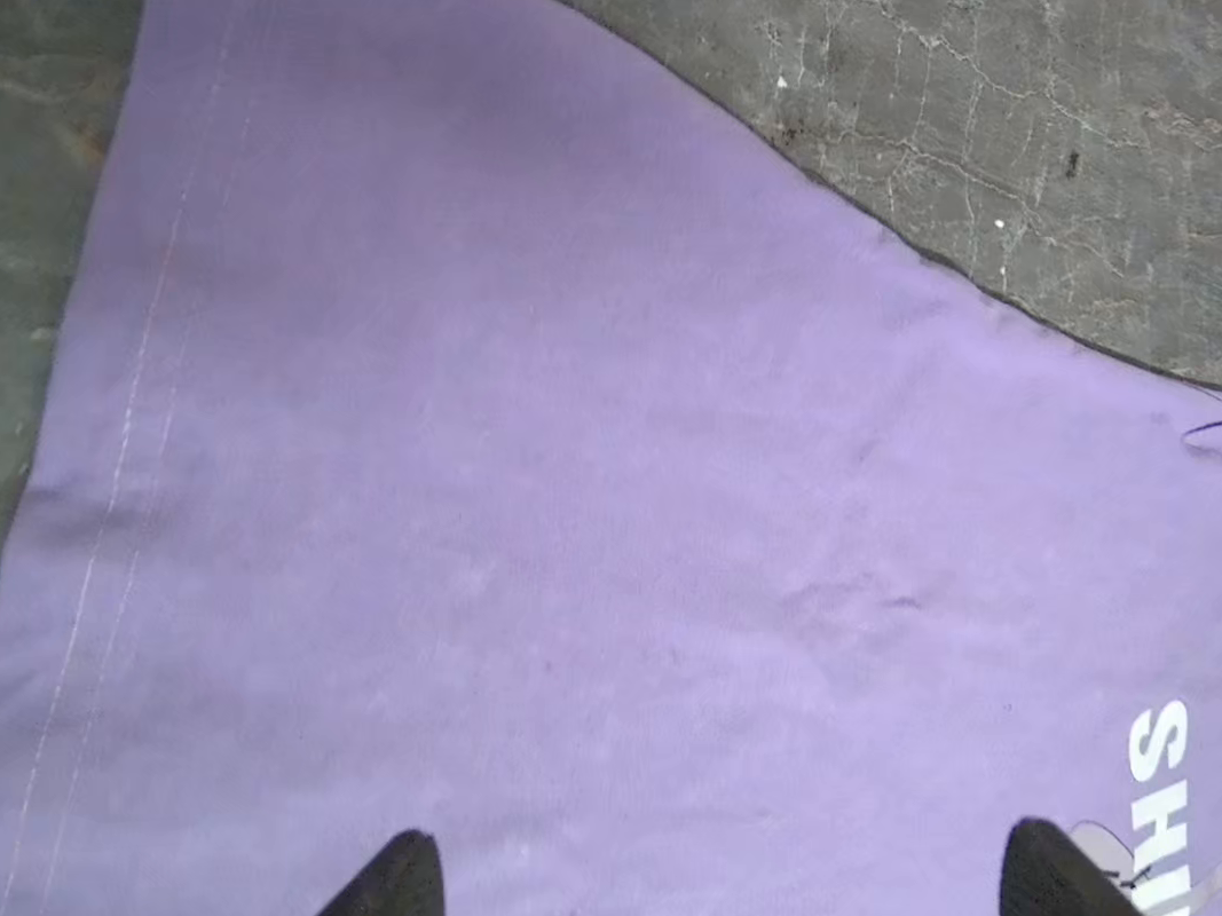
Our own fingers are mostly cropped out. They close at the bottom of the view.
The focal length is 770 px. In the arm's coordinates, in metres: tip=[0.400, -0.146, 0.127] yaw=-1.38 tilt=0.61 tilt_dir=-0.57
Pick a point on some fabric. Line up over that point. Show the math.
Fabric: pixel (578, 524)
Going straight down, the gripper lands at: (524, 646)
Offset right in the picture ≈ 0.014 m
Offset up in the picture ≈ 0.028 m
Picture right, in the arm's axes = (cos(yaw), sin(yaw)) = (cos(-1.38), sin(-1.38)) = (0.190, -0.982)
Picture up, in the arm's axes = (-sin(yaw), cos(yaw)) = (0.982, 0.190)
Move = offset right × picture right + offset up × picture up = 0.014 × (0.190, -0.982) + 0.028 × (0.982, 0.190) = (0.030, -0.008) m
Goal = tip + move = (0.400, -0.146) + (0.030, -0.008) = (0.430, -0.154) m
Length of the move = √(0.030² + (-0.008)²) = 0.031 m
Lined up before moving (within 0.02 m)? 0.031 ≥ 0.02, so no
